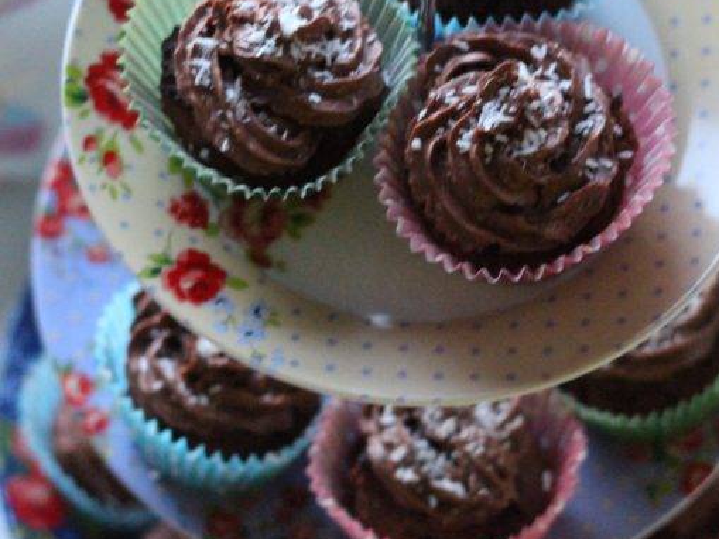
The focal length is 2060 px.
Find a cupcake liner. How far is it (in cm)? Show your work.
Location: (615, 79)
Endpoints: (397, 226), (666, 91)
Apparent span = √((666 - 397)² + (226 - 91)²) = 301 px
Actual span ≈ 6.8 cm
Depth = focal length · actual span / apparent span = 2060 · 6.8 / 301 = 46.5 cm
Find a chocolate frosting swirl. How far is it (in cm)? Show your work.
Location: (514, 147)
Endpoints: (449, 40), (574, 243)
Apparent span = √((574 - 449)² + (243 - 40)²) = 238 px
Actual span ≈ 5.2 cm
Depth = focal length · actual span / apparent span = 2060 · 5.2 / 238 = 45.0 cm
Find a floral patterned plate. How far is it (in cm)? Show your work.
Location: (287, 503)
Endpoints: (67, 384), (716, 463)
Apparent span = √((716 - 67)² + (463 - 384)²) = 654 px
Actual span ≈ 17.7 cm
Depth = focal length · actual span / apparent span = 2060 · 17.7 / 654 = 55.8 cm
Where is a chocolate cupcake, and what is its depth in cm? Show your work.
Location: (447, 486)
Endpoints: (314, 491), (577, 480)
Apparent span = √((577 - 314)² + (491 - 480)²) = 263 px
Actual span ≈ 6.8 cm
Depth = focal length · actual span / apparent span = 2060 · 6.8 / 263 = 53.3 cm
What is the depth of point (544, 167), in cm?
44.9
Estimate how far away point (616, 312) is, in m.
0.447
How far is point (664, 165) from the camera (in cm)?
45.5
